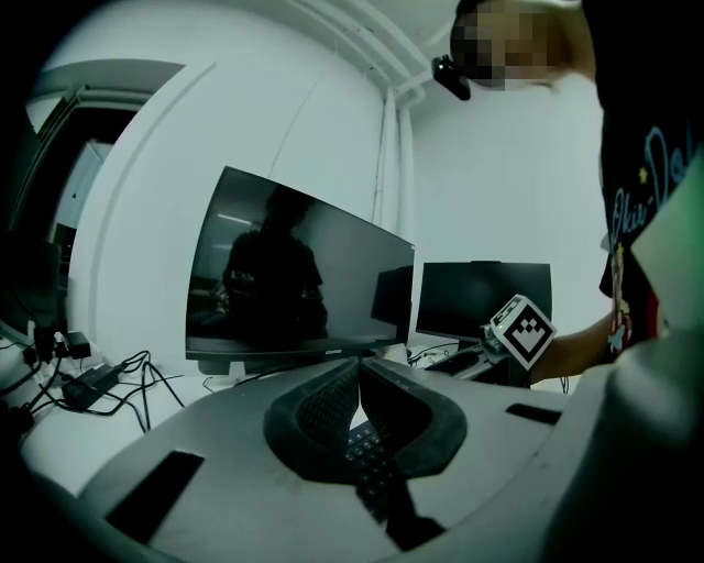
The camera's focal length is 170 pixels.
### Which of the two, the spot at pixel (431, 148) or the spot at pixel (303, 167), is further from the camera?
the spot at pixel (431, 148)

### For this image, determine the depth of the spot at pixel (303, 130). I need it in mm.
~559 mm

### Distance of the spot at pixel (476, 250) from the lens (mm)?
~736 mm

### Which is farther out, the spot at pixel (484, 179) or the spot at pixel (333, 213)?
the spot at pixel (484, 179)

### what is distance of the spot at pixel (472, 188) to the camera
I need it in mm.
~773 mm

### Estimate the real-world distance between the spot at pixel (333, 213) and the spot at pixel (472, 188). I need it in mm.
~907 mm

